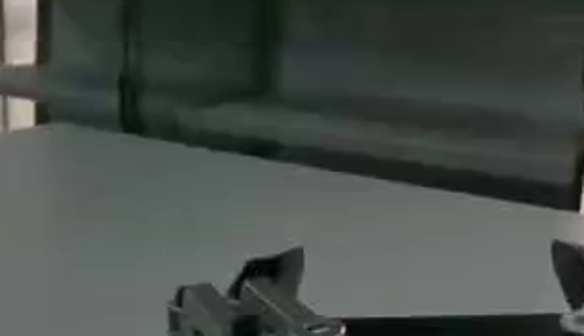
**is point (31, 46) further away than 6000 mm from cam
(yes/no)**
No.

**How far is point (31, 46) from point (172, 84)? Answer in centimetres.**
145.3 cm.

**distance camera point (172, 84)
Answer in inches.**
58.4 in.

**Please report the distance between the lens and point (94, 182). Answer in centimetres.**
73.0 cm.

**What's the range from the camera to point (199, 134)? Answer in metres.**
1.571 m.

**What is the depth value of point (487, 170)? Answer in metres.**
1.073 m.

